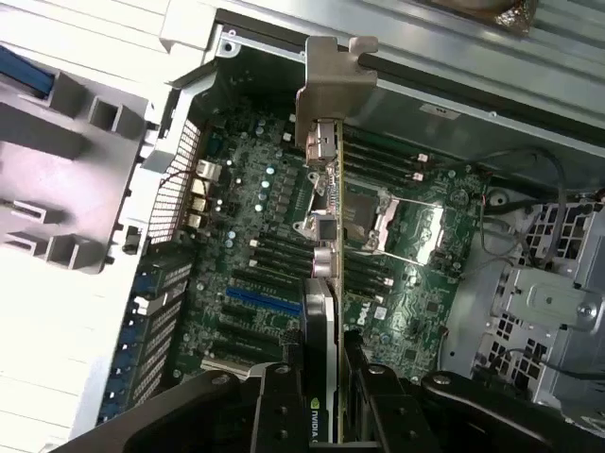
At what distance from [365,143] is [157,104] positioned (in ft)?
0.719

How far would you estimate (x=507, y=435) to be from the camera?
0.270ft

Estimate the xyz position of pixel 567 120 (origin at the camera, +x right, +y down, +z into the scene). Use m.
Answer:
(0.189, -0.079, 0.262)

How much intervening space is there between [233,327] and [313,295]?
0.282 m

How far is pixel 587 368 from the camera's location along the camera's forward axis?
0.341 m

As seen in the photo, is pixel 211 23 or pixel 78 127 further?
pixel 78 127

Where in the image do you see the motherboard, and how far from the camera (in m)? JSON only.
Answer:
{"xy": [255, 236], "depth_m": 0.401}

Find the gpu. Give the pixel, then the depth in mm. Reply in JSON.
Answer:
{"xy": [323, 321], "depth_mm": 139}

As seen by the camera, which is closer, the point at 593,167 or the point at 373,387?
the point at 373,387

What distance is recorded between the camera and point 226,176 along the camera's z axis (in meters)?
0.400

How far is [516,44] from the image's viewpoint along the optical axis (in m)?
0.429

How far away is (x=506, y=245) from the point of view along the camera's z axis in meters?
0.424

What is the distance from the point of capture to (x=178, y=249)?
14.64 inches

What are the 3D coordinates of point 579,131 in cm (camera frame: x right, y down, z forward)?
(19.9, -7.1, 26.3)

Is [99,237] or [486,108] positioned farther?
[99,237]

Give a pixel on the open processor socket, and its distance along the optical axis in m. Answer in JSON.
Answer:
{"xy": [397, 222], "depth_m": 0.406}

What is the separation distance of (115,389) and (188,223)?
0.547 feet

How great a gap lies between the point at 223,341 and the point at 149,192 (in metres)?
0.214

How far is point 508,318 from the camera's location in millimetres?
410

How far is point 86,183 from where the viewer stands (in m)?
0.411
